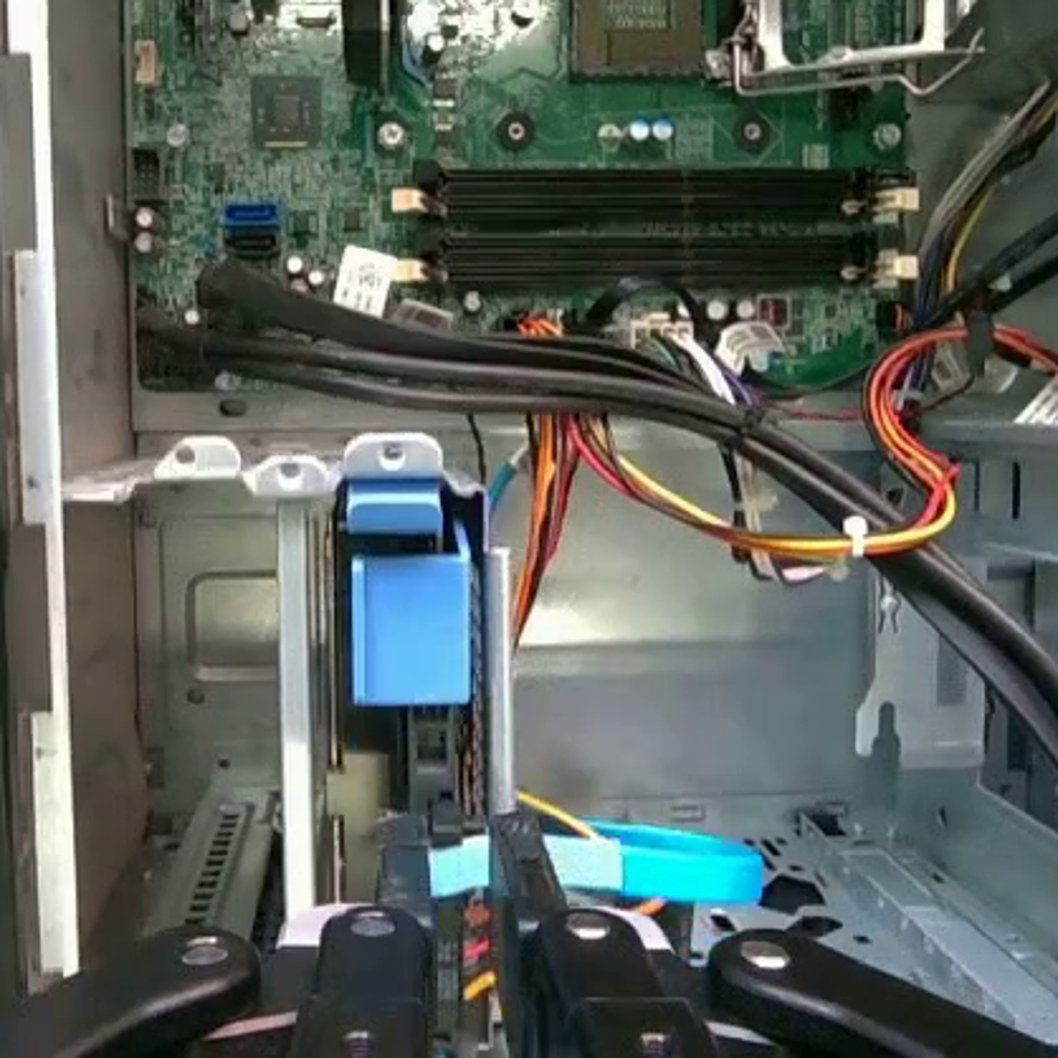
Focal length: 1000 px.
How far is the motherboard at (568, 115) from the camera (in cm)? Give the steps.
Actual size ~ 24.4 cm
Edges: (127, 115), (904, 115)
Apparent size = 904 - 127 = 777 px
Depth = focal length * actual size / apparent size = 1000 * 24.4 / 777 = 31.4 cm
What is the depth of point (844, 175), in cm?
31.0
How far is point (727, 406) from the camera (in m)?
0.256
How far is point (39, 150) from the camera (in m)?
0.163
